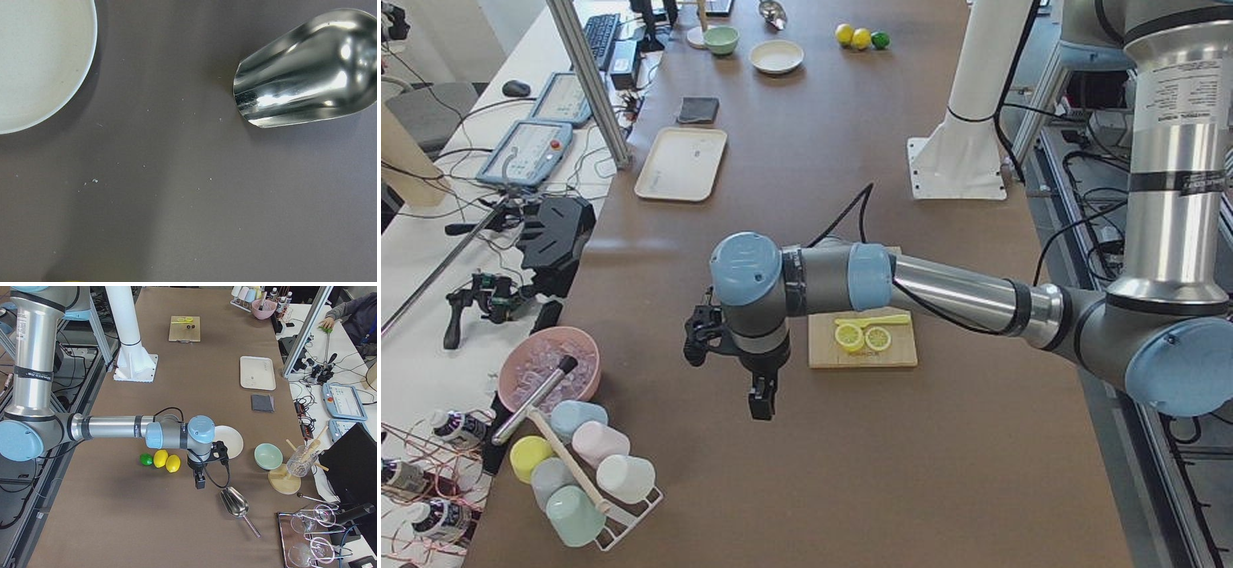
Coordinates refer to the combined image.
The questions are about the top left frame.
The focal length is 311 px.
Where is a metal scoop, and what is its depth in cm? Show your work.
Pixel: (312, 68)
Edge pixels: (313, 18), (350, 113)
Apparent size = √((350 − 313)² + (113 − 18)²) = 102 px
Real size ≈ 9.6 cm
Distance = focal length × real size / apparent size = 311 × 9.6 / 102 = 29.3 cm
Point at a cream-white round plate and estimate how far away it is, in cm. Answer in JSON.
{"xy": [37, 60], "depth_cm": 31.2}
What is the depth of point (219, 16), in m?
0.318
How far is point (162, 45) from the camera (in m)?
0.317
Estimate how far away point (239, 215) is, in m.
0.328
